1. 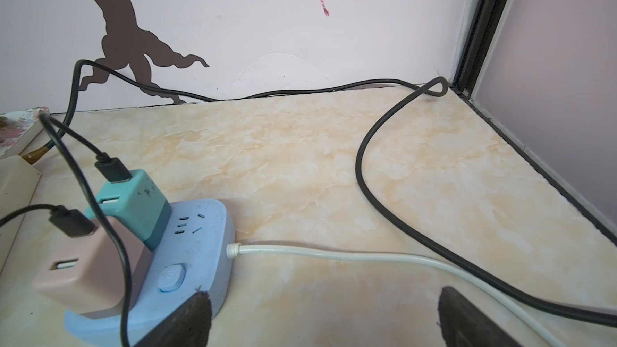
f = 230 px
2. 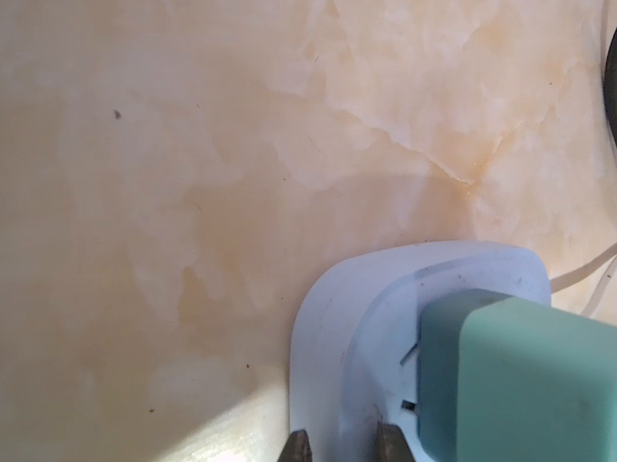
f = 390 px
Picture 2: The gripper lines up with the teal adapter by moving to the right.
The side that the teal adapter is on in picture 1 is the left.
